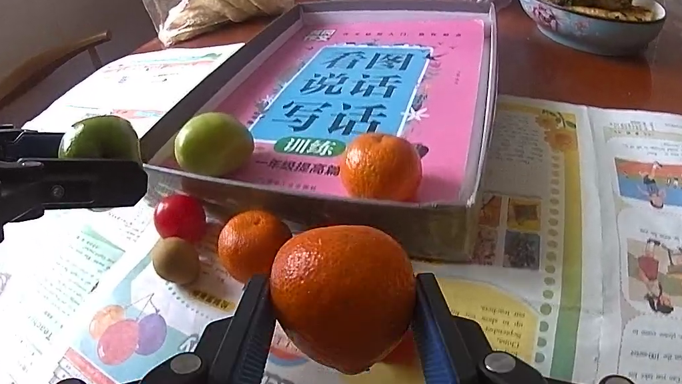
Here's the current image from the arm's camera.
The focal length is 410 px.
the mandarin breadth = 0.04m
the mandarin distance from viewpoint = 0.10m
